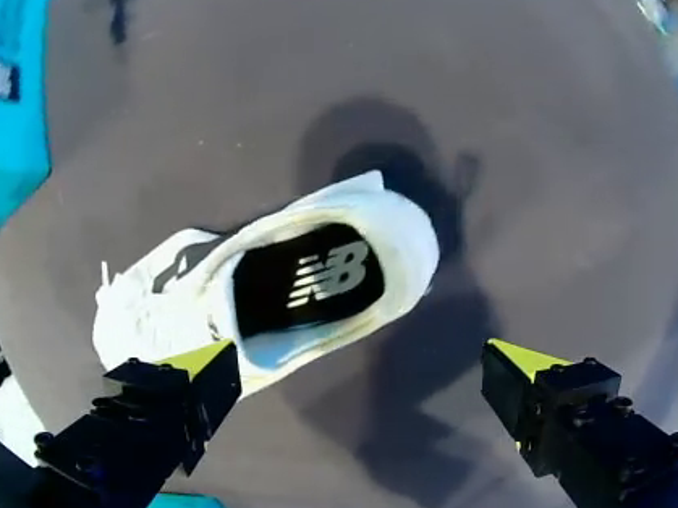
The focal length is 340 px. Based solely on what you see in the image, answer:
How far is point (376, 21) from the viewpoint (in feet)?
0.71

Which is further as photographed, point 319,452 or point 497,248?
point 319,452

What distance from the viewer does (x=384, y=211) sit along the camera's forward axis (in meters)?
0.15

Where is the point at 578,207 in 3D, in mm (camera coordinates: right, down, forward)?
(191, -32, 224)

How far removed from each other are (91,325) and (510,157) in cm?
42.8

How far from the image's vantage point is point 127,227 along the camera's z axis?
26.6cm

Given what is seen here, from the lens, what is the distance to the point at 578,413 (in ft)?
0.19

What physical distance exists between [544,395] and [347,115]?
0.22 metres

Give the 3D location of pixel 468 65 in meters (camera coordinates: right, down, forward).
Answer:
(0.096, -0.140, 0.215)

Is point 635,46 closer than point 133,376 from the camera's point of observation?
No

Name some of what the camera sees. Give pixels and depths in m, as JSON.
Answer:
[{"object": "white shoe", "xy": [390, 245], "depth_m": 0.137}]

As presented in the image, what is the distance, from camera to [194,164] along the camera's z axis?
250mm

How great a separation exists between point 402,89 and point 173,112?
0.612 feet

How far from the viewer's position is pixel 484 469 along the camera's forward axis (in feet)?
0.90

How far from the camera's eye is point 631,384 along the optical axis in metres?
0.24

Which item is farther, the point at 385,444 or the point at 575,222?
the point at 385,444

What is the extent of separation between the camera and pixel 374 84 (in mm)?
226

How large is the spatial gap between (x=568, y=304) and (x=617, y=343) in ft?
0.28
